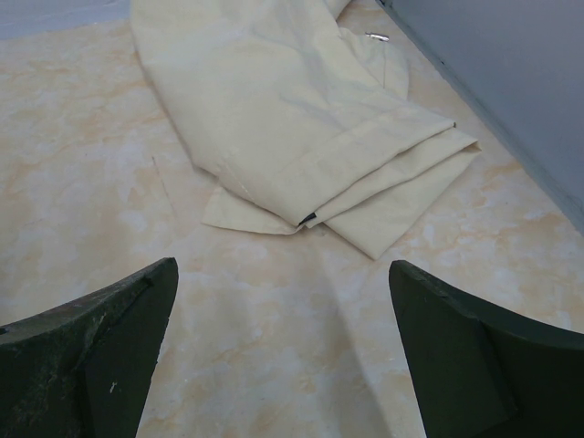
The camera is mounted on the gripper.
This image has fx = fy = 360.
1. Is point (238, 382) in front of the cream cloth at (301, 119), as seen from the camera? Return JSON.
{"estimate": true}
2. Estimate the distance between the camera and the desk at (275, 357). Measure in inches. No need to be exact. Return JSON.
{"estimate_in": 8}
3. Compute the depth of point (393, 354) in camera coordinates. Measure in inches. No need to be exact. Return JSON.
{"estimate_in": 8}
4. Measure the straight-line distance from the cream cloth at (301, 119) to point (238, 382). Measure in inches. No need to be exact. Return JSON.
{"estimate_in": 7}
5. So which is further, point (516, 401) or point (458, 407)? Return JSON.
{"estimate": "point (458, 407)"}
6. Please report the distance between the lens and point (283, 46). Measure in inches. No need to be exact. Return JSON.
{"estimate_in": 11}
